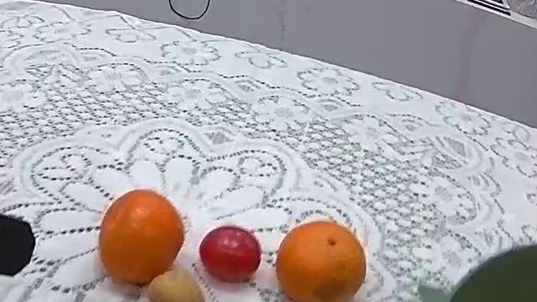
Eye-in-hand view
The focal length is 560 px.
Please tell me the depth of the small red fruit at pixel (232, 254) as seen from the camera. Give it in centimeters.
approximately 28.7 cm

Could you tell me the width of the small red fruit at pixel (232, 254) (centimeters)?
approximately 3.2 cm

